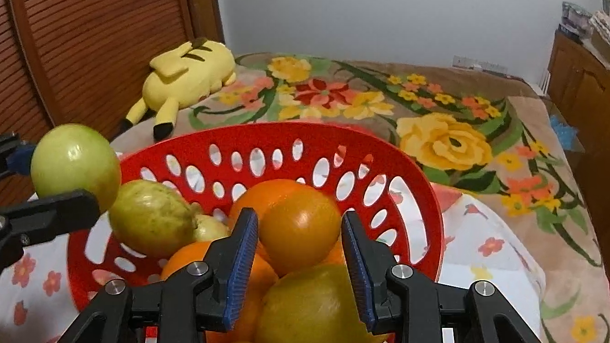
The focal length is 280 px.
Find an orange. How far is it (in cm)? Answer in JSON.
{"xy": [298, 231], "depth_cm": 10.6}
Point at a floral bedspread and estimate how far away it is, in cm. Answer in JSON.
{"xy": [478, 134], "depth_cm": 78.7}
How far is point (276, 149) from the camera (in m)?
0.268
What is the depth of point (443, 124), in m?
0.847
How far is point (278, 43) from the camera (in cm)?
212.2
